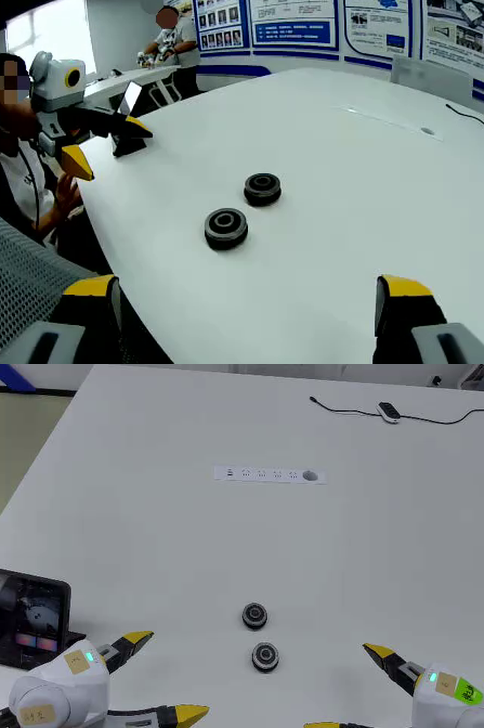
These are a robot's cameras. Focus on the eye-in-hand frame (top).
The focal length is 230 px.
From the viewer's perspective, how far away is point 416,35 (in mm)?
1251

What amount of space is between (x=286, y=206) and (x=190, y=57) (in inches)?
94.76

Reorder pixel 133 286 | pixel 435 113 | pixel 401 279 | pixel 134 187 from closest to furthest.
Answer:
pixel 401 279 < pixel 133 286 < pixel 134 187 < pixel 435 113

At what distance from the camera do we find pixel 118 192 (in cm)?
30.9

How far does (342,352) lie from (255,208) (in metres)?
0.178

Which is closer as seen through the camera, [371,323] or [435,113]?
[371,323]

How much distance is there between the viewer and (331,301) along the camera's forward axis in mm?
158

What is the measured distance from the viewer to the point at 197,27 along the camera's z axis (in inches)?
117.85

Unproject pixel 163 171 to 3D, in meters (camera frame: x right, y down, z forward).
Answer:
(-0.122, -0.015, 0.345)

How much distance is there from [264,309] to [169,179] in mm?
231

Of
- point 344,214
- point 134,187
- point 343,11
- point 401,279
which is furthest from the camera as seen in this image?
point 343,11

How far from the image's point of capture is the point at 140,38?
333.2 centimetres

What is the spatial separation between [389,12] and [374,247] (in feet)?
7.401

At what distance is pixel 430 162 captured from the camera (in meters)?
0.300

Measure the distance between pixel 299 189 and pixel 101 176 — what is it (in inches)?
12.96

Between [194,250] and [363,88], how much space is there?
823 mm

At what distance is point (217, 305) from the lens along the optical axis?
16.8 cm

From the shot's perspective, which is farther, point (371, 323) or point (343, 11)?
point (343, 11)

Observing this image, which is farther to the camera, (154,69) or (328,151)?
(154,69)

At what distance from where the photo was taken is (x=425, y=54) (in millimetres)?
1292

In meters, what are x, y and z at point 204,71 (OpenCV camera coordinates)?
(-0.628, -1.801, 3.393)

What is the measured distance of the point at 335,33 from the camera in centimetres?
180.9

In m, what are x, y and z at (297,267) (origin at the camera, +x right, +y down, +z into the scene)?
(0.049, 0.076, 0.191)
